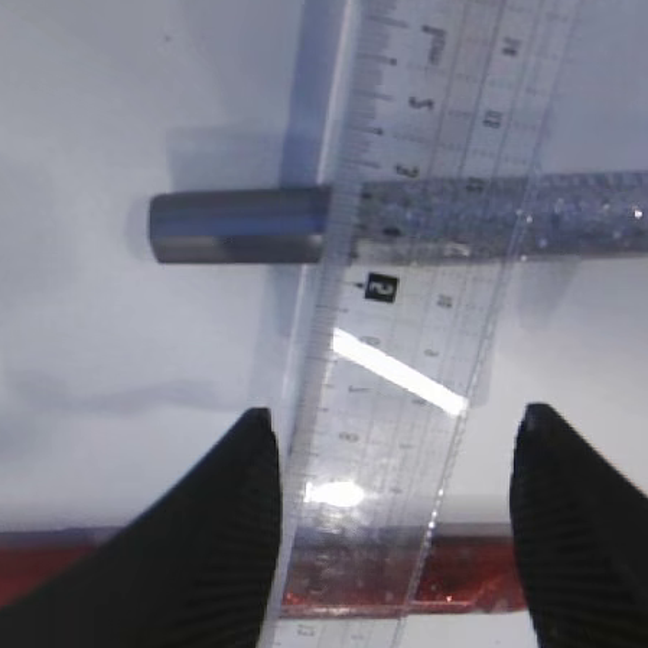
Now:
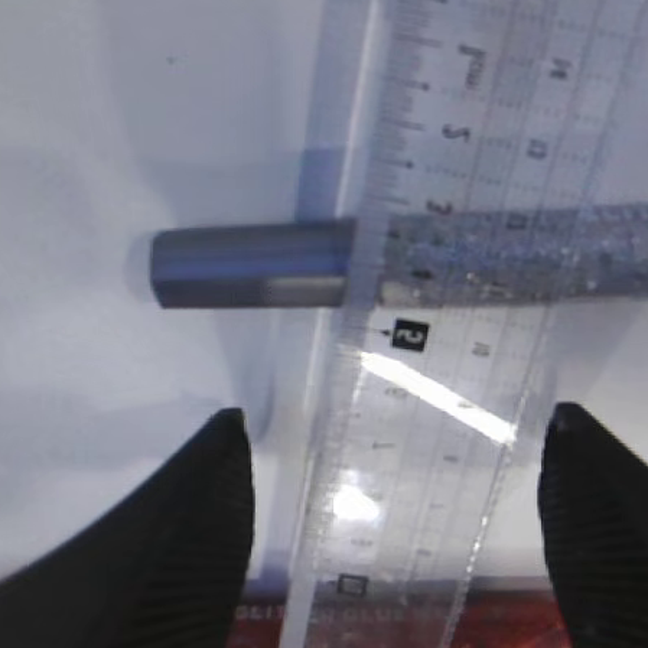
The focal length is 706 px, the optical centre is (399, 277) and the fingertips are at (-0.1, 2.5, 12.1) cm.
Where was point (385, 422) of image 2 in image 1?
[359, 368]
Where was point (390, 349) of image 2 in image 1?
[364, 301]
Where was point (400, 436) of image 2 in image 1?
[373, 380]
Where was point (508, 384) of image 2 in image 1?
[469, 333]
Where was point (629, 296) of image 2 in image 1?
[576, 254]
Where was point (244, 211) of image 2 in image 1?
[234, 178]
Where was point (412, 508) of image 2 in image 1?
[383, 449]
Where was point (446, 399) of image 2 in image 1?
[414, 347]
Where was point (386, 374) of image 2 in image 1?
[360, 324]
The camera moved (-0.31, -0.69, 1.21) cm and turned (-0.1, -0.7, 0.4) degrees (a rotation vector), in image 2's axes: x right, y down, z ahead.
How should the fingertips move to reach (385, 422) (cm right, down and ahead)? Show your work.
Same point in image 1: (359, 368)
Lens distortion: small
With the camera's turn undone = (359, 368) rotated by (0.1, 0.7, -0.4) degrees = (368, 367)
Disparity in y = 367 - 422 = -55 px
Pixels from centre = 367 - 277 = 90 px
Depth = (focal length * move down - pixels from centre * move ahead) / disparity = (706 * (-0.69) - 90 * 1.21) / (-55) = (-487.14 - 108.9) / (-55) = -596.04 / (-55) = 10.8 cm
Right of the camera = (x - centre x) * depth / focal length = (385 - 399) * 10.8 / 706 = -0.2 cm
Down from the camera = (y - centre y) * depth / focal length = (422 - 277) * 10.8 / 706 = 2.2 cm
Offset = (right, down, depth) - fingertips = (-0.2, 2.2, 10.8) - (-0.1, 2.5, 12.1) = (-0.1, -0.3, -1.3) cm
Is that point where the fingertips would close? yes
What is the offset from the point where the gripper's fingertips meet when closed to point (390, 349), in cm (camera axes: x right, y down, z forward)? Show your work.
Same point in image 1: (364, 301)
Lens distortion: small
With the camera's turn undone = (364, 301) rotated by (0.1, 0.7, -0.4) degrees = (373, 300)
Disparity in y = 300 - 349 = -49 px
Pixels from centre = 300 - 277 = 23 px
Depth = (focal length * move down - pixels from centre * move ahead) / disparity = (706 * (-0.69) - 23 * 1.21) / (-49) = (-487.14 - 27.83) / (-49) = -514.97 / (-49) = 10.5 cm
Right of the camera = (x - centre x) * depth / focal length = (390 - 399) * 10.5 / 706 = -0.1 cm
Down from the camera = (y - centre y) * depth / focal length = (349 - 277) * 10.5 / 706 = 1.1 cm
Offset = (right, down, depth) - fingertips = (-0.1, 1.1, 10.5) - (-0.1, 2.5, 12.1) = (0.0, -1.4, -1.6) cm
Is that point where the fingertips would close? no
